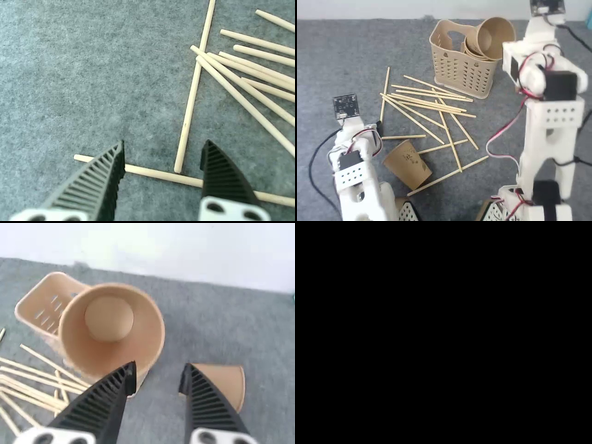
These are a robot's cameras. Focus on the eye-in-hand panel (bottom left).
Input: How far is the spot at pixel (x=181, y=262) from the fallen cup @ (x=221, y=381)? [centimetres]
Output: 25.9
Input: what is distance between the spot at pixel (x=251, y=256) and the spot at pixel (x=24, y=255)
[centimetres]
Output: 48.3
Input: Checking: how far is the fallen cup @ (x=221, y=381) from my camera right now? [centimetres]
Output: 29.7
